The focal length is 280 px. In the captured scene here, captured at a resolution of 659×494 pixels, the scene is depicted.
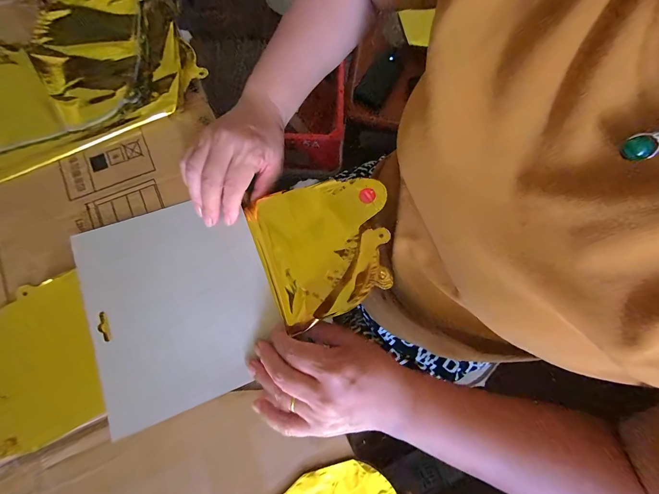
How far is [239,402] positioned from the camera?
0.833ft

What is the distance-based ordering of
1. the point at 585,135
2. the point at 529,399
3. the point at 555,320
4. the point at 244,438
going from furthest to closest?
the point at 244,438 → the point at 529,399 → the point at 555,320 → the point at 585,135

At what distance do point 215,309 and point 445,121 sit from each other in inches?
10.70

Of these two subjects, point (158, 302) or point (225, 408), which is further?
point (158, 302)

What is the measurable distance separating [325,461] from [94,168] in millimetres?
376

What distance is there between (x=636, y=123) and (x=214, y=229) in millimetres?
314

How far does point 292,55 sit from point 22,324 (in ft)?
1.229

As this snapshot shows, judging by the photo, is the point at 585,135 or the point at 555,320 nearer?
the point at 585,135

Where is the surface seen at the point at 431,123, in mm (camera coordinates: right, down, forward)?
(69, -84, 190)

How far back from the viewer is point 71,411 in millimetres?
253

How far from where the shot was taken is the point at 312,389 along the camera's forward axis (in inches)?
8.23

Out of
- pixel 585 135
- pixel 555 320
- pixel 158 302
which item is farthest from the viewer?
pixel 158 302

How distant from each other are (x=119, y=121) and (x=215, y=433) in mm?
336

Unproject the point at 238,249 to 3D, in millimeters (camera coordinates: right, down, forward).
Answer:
(-97, 3, 299)

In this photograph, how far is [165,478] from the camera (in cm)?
24.3

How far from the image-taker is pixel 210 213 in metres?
0.278

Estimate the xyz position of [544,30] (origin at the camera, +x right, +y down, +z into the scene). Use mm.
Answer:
(110, -111, 144)

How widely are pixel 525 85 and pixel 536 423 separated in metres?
0.234

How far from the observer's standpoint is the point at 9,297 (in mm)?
270

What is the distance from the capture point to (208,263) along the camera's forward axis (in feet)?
0.990

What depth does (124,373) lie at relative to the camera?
25.5cm

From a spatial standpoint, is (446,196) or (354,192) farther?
(354,192)

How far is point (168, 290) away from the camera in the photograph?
28.9 cm
